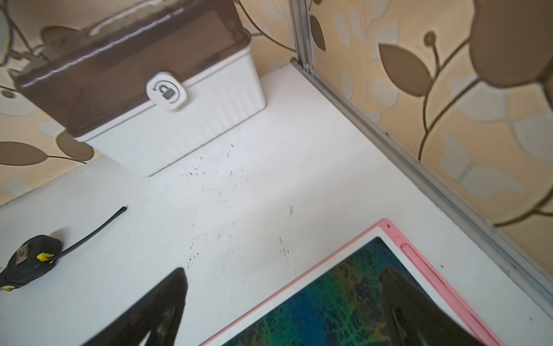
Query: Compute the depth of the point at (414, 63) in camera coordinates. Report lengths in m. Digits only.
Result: 0.270
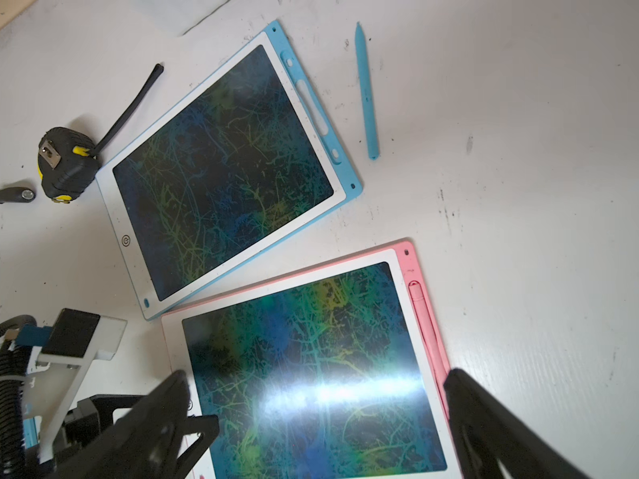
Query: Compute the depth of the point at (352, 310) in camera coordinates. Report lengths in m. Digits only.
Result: 0.243
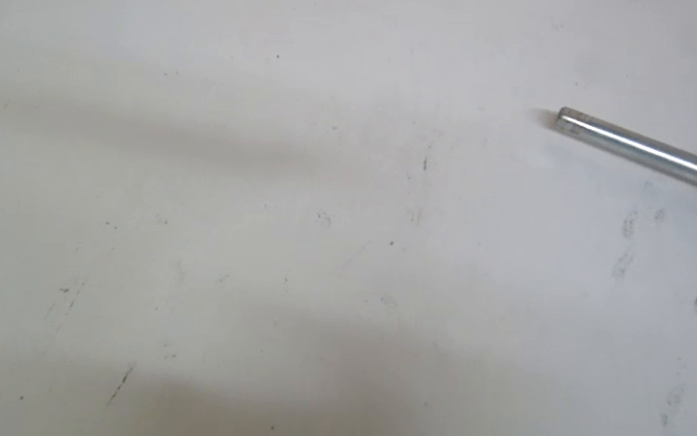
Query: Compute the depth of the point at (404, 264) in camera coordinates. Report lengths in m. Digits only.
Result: 0.181
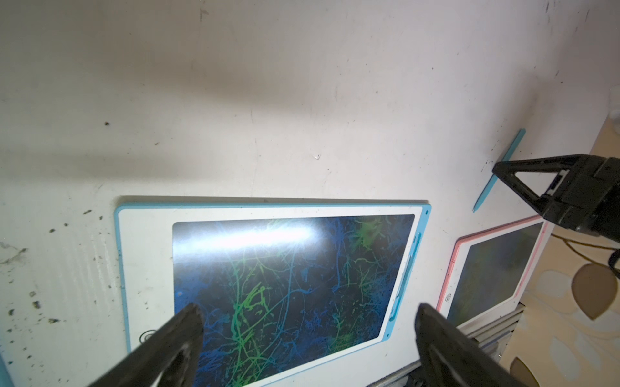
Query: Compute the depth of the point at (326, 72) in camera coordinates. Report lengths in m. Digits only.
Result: 0.160
